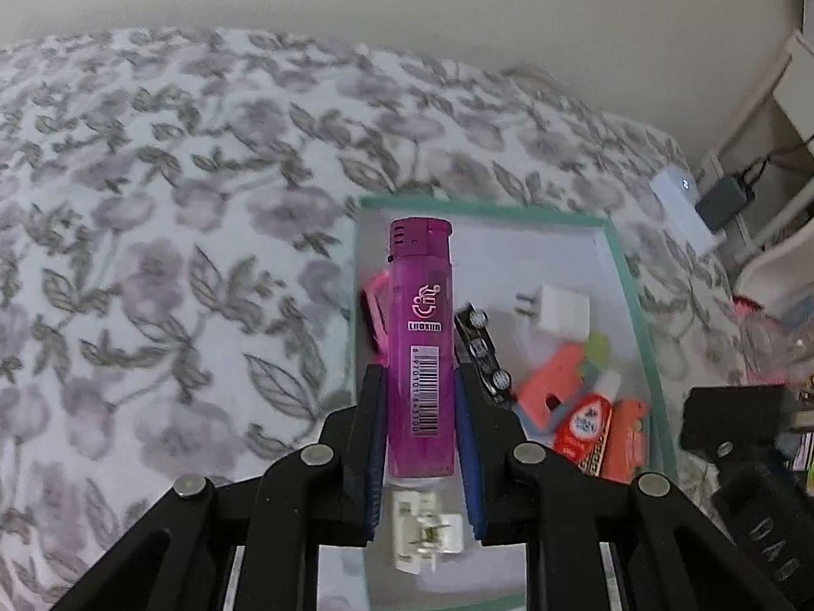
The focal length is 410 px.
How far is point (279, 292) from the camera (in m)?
0.30
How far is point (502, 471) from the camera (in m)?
0.08
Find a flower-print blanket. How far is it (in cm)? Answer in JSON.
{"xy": [116, 243], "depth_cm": 28.9}
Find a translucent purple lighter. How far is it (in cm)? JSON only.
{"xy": [419, 313], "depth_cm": 12.4}
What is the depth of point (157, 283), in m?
0.28
